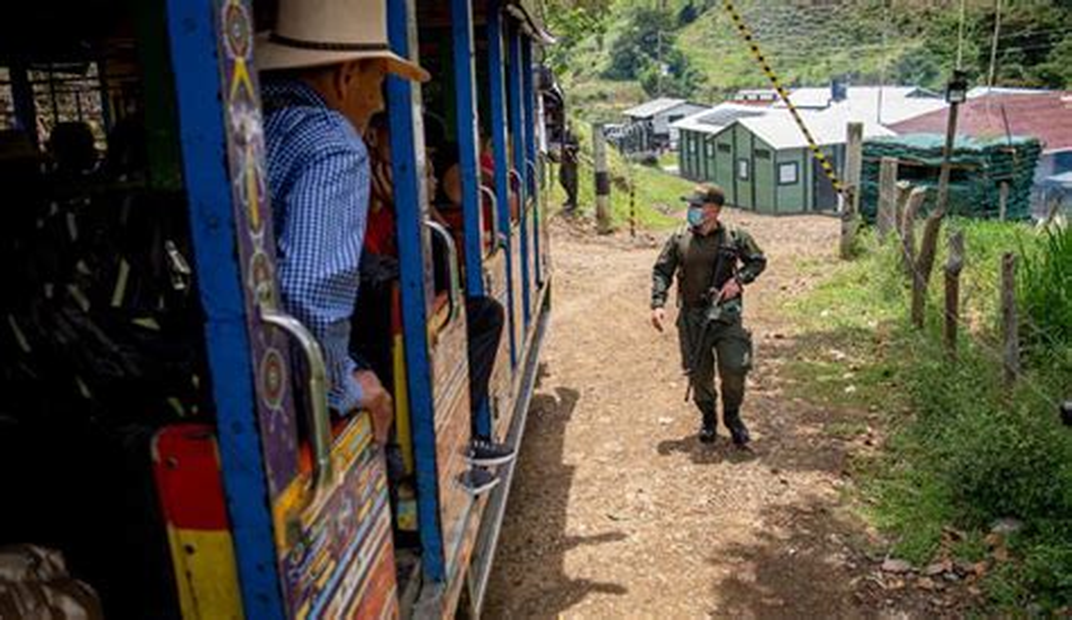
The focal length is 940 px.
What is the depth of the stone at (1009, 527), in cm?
441.0
